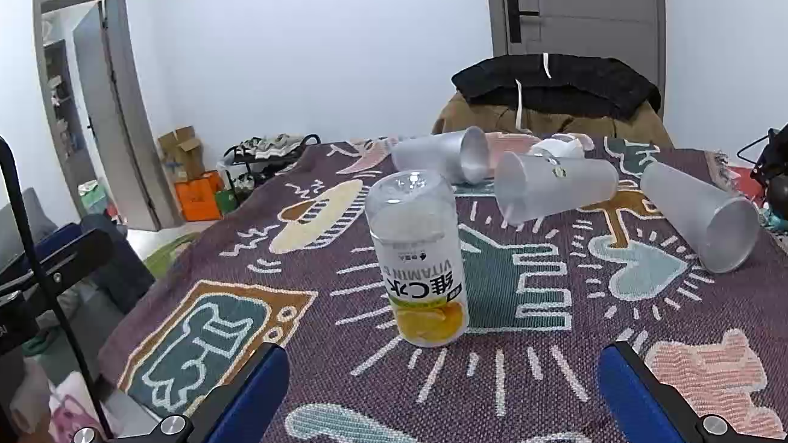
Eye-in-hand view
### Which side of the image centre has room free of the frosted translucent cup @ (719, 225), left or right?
left

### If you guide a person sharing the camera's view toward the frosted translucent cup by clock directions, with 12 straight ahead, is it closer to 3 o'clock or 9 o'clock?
3 o'clock

